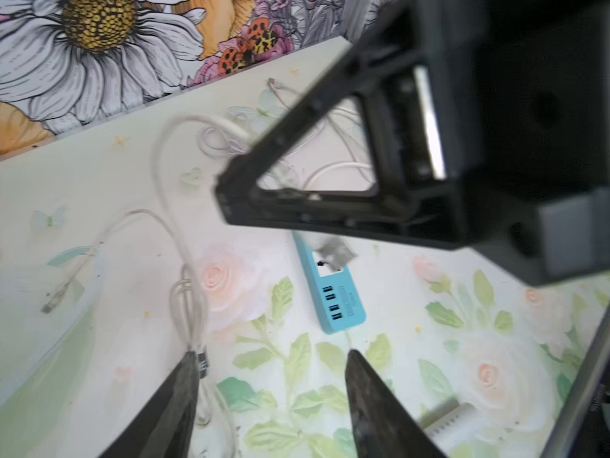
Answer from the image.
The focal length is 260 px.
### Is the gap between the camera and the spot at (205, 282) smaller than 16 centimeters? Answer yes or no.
no

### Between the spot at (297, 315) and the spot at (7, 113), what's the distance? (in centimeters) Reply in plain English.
The distance from the spot at (297, 315) to the spot at (7, 113) is 49.2 centimeters.

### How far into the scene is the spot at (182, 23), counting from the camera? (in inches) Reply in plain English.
The distance between the lens and the spot at (182, 23) is 15.8 inches.

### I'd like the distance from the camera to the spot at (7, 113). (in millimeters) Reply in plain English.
Relative to the camera, the spot at (7, 113) sits at a depth of 316 millimeters.

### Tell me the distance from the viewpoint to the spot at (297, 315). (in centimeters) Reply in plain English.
Measured from the camera, the spot at (297, 315) is 33.7 centimeters away.

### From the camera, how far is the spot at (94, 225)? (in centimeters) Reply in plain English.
The z-distance from the camera to the spot at (94, 225) is 32.1 centimeters.

